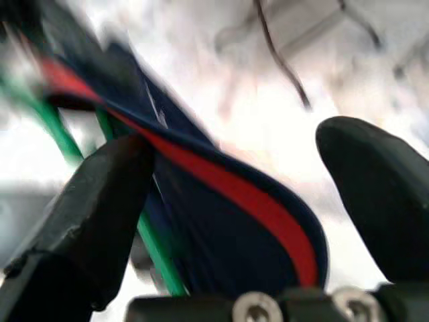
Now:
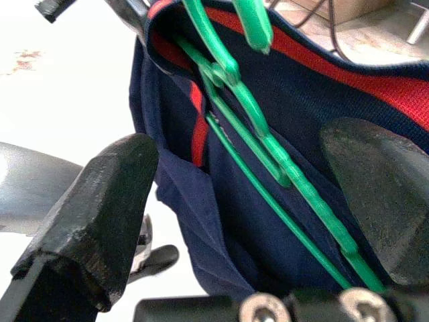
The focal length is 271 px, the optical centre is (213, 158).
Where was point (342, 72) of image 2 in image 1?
moved
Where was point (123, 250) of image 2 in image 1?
on the gripper
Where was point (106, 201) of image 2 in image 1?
on the gripper
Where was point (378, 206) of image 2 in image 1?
on the gripper
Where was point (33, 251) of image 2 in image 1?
on the gripper
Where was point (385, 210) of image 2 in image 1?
on the gripper
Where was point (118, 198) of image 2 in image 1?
on the gripper
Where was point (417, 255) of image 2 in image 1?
on the gripper
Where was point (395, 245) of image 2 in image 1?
on the gripper
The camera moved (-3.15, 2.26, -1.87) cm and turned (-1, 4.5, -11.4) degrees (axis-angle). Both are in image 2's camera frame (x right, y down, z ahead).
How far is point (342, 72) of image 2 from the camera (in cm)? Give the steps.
Match in image 1: it moved, so can't triangulate
Depth ≈ 9.3 cm
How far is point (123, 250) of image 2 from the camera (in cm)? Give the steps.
Match in image 1: it moves with the camera, so can't triangulate
Depth ≈ 6.8 cm
